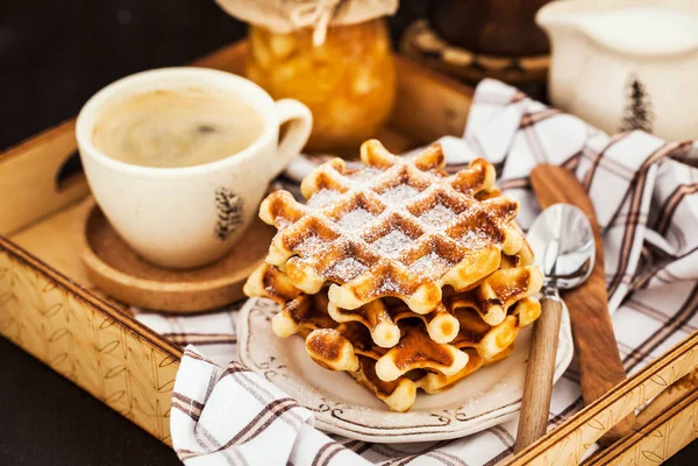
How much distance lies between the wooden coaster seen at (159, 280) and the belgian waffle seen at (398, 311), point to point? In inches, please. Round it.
7 in
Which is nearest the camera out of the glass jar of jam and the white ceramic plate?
the white ceramic plate
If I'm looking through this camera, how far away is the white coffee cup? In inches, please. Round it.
30 in
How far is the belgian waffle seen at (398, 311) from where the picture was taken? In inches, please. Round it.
27 in
